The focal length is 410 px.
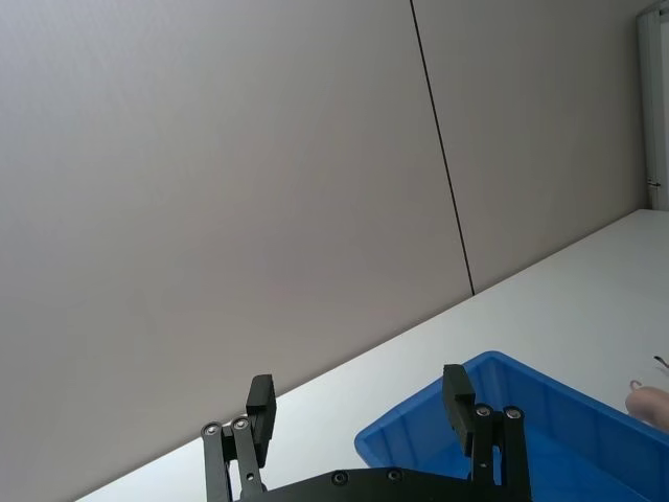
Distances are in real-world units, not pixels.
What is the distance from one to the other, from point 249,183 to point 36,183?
22.3cm

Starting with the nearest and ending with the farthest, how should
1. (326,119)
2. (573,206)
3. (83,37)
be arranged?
(83,37) → (326,119) → (573,206)

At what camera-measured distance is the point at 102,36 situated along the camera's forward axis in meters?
0.43

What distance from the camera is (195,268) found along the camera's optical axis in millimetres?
503

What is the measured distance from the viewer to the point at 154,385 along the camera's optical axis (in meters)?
0.50

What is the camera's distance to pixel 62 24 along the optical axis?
415 millimetres

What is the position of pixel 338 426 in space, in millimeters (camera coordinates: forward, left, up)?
(481, -2, -213)

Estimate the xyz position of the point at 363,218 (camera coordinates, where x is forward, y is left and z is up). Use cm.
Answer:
(58.2, -3.8, 3.7)

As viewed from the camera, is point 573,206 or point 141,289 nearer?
point 141,289

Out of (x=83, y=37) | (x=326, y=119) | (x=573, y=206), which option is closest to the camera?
(x=83, y=37)

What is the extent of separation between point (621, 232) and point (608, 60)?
300 mm

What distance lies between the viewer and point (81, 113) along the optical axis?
43.2cm

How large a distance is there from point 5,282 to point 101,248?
0.318 feet

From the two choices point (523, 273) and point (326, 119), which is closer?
point (326, 119)

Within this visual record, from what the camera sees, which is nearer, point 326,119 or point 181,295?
point 181,295

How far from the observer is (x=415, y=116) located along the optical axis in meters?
0.59

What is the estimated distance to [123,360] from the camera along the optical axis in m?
0.49

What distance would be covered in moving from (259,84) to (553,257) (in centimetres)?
56.7

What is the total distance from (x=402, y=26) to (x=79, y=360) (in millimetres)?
583

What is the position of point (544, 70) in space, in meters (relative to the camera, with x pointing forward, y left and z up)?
(0.656, -0.334, 0.279)

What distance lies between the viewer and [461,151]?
62.6cm

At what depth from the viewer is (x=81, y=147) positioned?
437 mm

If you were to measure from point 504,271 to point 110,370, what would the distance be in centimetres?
60.5
